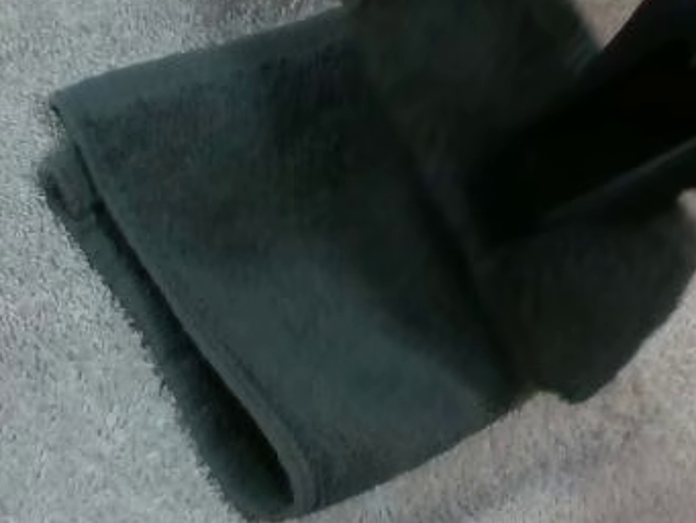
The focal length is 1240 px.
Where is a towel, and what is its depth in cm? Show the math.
Pixel: (260, 191)
Endpoints: (276, 30), (485, 426)
Span in pixels = √((485 − 276)² + (426 − 30)²) = 448 px
Physical span ≈ 13.5 cm
Depth = focal length × physical span / span in pixels = 1240 × 13.5 / 448 = 37.4 cm
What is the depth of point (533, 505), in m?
0.384
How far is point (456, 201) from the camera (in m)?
0.356
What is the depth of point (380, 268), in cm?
37.2
